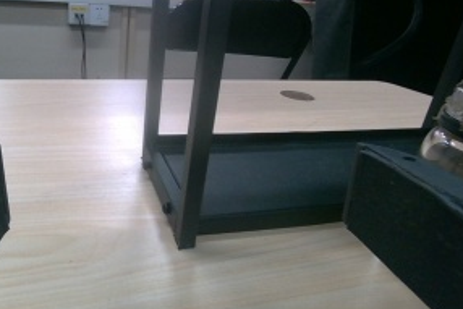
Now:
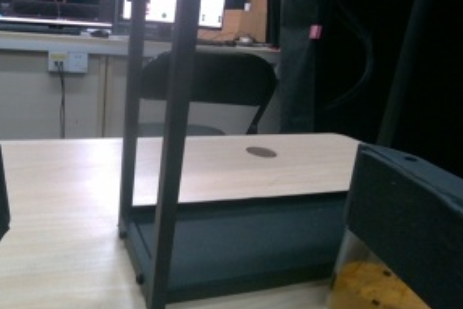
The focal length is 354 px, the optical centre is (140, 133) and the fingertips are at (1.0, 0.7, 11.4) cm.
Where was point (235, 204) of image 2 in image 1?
[274, 139]
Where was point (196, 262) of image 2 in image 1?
[232, 193]
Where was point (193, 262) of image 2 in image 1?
[228, 193]
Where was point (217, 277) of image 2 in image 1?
[255, 209]
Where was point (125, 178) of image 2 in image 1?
[150, 112]
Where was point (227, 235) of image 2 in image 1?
[266, 168]
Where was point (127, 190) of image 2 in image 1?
[152, 122]
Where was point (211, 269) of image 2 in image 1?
[248, 201]
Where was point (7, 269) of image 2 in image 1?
[20, 195]
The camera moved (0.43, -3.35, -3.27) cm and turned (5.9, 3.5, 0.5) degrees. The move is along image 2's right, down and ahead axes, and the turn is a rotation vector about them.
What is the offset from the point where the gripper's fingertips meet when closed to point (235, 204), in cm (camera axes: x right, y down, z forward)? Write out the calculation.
In image 1: (274, 139)
Lens distortion: small
Without the rotation = (274, 139) rotated by (-5.9, -3.5, -0.5) degrees = (251, 174)
Shift in y = 174 − 204 = -30 px
Pixels from centre = 174 − 133 = 41 px
Depth = (focal length × move down − pixels from centre × move ahead) ÷ shift = (354 × (-3.35) − 41 × (-3.27)) ÷ (-30) = (-1185.9 − (-134.07)) ÷ (-30) = -1051.83 ÷ (-30) = 35.1 cm
Right of the camera = (x − centre x) × depth ÷ focal length = (235 − 140) × 35.1 ÷ 354 = 9.4 cm
Down from the camera = (y − centre y) × depth ÷ focal length = (204 − 133) × 35.1 ÷ 354 = 7.0 cm
Offset = (right, down, depth) − fingertips = (9.4, 7.0, 35.1) − (1.0, 0.7, 11.4) = (8.4, 6.3, 23.7) cm
Would the fingertips close on that exact spot? no
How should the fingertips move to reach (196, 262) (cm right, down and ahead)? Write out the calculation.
In image 1: (232, 193)
Lens distortion: small
Without the rotation = (232, 193) rotated by (-5.9, -3.5, -0.5) degrees = (212, 229)
Shift in y = 229 − 262 = -33 px
Pixels from centre = 229 − 133 = 96 px
Depth = (focal length × move down − pixels from centre × move ahead) ÷ shift = (354 × (-3.35) − 96 × (-3.27)) ÷ (-33) = (-1185.9 − (-313.92)) ÷ (-33) = -871.98 ÷ (-33) = 26.4 cm
Right of the camera = (x − centre x) × depth ÷ focal length = (196 − 140) × 26.4 ÷ 354 = 4.2 cm
Down from the camera = (y − centre y) × depth ÷ focal length = (262 − 133) × 26.4 ÷ 354 = 9.6 cm
Offset = (right, down, depth) − fingertips = (4.2, 9.6, 26.4) − (1.0, 0.7, 11.4) = (3.2, 8.9, 15.0) cm
Would the fingertips close on that exact spot? no
